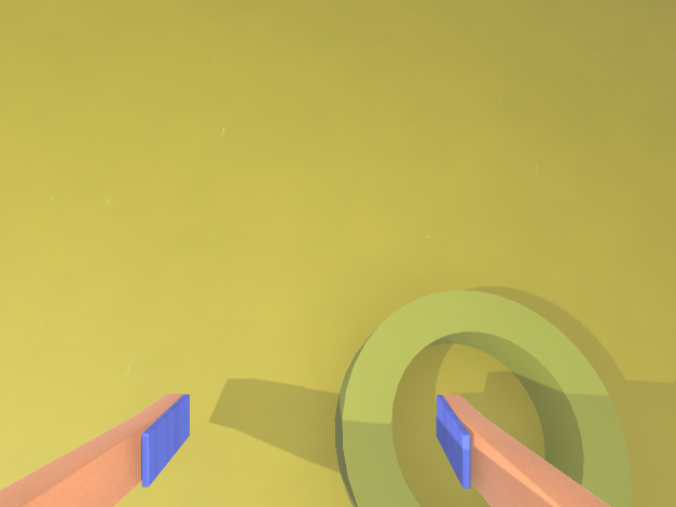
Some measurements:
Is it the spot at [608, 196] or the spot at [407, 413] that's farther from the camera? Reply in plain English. The farther one is the spot at [608, 196].
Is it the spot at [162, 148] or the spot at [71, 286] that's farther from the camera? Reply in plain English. The farther one is the spot at [162, 148].
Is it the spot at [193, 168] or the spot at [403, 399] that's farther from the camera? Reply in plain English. The farther one is the spot at [193, 168].
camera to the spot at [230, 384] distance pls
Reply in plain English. That's 0.162 metres.
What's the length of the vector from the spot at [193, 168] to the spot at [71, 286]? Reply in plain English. That's roughly 0.083 metres.
